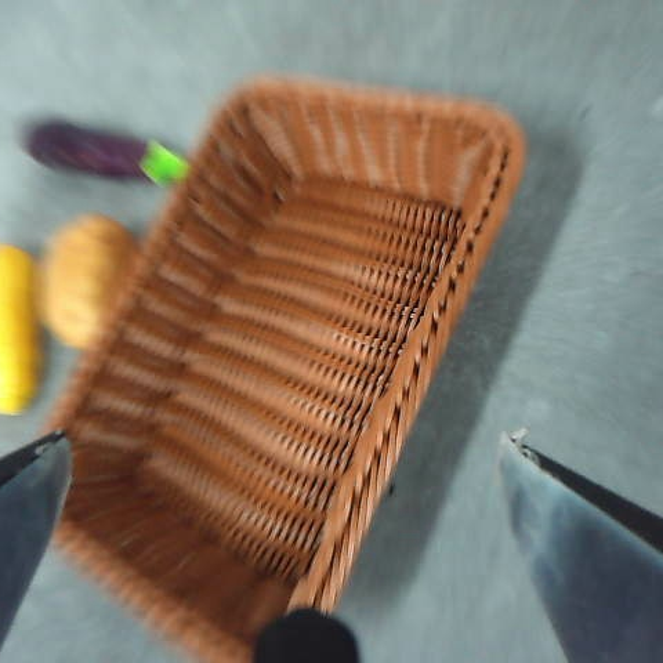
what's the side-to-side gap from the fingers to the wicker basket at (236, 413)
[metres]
left 0.037 metres
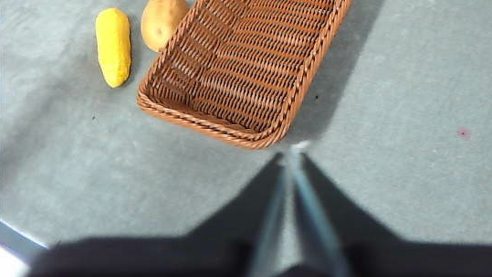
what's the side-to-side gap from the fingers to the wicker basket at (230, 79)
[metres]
left 0.081 metres
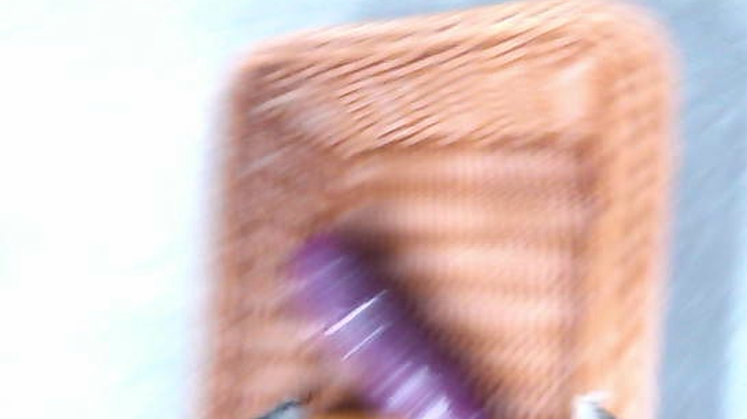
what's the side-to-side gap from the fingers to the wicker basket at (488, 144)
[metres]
right 0.019 metres
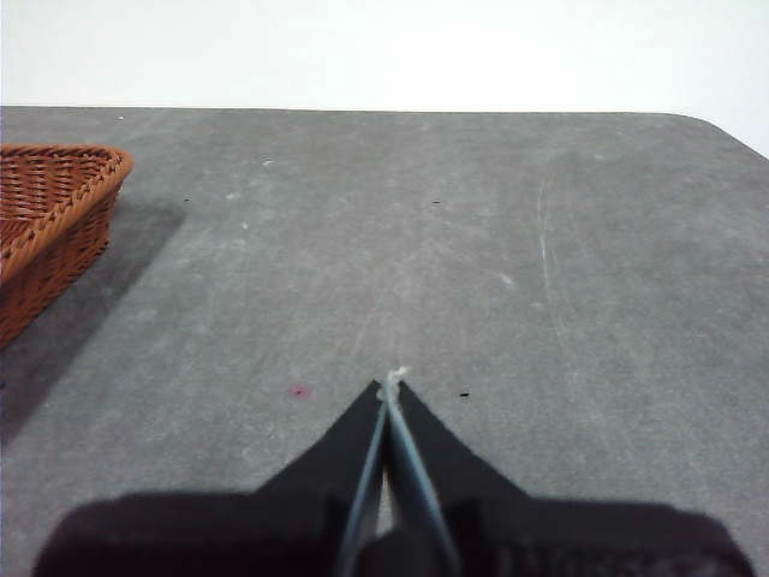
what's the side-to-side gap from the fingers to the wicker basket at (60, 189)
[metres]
left 0.252 metres
